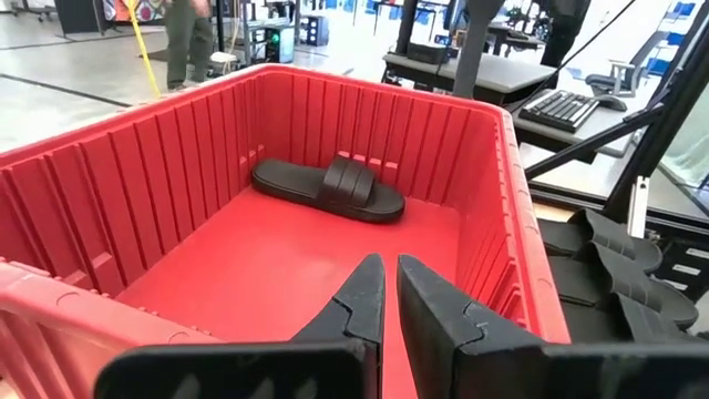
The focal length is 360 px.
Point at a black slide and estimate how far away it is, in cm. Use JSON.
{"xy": [340, 190], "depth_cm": 60.5}
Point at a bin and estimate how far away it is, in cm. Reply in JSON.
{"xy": [139, 225], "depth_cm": 42.4}
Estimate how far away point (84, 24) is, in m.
5.060
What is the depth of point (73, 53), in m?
4.261
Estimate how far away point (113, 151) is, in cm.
36.7
